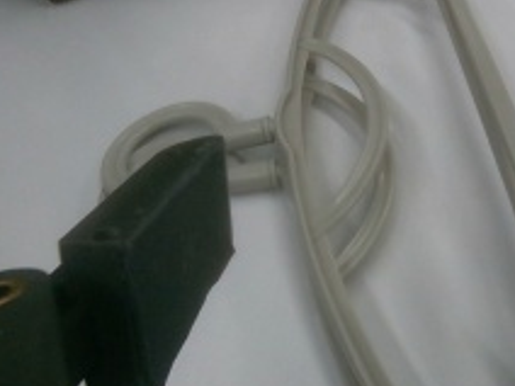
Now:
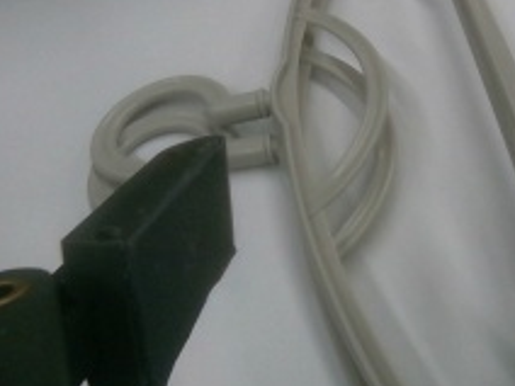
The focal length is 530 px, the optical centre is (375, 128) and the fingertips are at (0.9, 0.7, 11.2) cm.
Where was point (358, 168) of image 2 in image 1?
[359, 194]
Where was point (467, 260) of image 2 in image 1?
[463, 283]
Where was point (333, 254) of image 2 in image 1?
[336, 274]
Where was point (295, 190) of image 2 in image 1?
[298, 213]
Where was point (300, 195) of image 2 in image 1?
[303, 218]
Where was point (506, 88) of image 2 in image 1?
[500, 117]
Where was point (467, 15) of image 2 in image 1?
[463, 47]
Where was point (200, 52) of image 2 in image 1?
[206, 79]
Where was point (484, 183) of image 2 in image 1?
[479, 208]
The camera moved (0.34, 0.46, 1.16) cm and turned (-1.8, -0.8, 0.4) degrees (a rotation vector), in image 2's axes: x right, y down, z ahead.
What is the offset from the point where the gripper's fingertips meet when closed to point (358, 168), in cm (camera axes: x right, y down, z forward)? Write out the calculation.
Same point in image 1: (359, 194)
Lens distortion: small
With the camera's turn undone = (359, 194) rotated by (1.8, 0.8, -0.4) degrees = (367, 177)
Shift in x = 367 - 358 = 9 px, too small to triangulate
Estimated depth ~ 21.7 cm
Right of the camera = (x - centre x) * depth / focal length = (358 - 375) * 21.7 / 530 = -0.7 cm
Down from the camera = (y - centre y) * depth / focal length = (168 - 128) * 21.7 / 530 = 1.6 cm
From the fingertips = (right, down, depth) - fingertips = (-0.7, 1.6, 21.7) - (0.9, 0.7, 11.2) = (-1.6, 0.9, 10.5) cm
Is that point where the fingertips would close? no
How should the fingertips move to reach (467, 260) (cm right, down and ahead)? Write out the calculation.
Same point in image 1: (463, 283)
Lens distortion: small
With the camera's turn undone = (463, 283) rotated by (1.8, 0.8, -0.4) degrees = (471, 265)
Shift in y = 265 - 260 = 5 px, too small to triangulate
Estimated depth ~ 20.6 cm
Right of the camera = (x - centre x) * depth / focal length = (467 - 375) * 20.6 / 530 = 3.6 cm
Down from the camera = (y - centre y) * depth / focal length = (260 - 128) * 20.6 / 530 = 5.1 cm
From the fingertips = (right, down, depth) - fingertips = (3.6, 5.1, 20.6) - (0.9, 0.7, 11.2) = (2.7, 4.4, 9.4) cm
Is that point where the fingertips would close? no
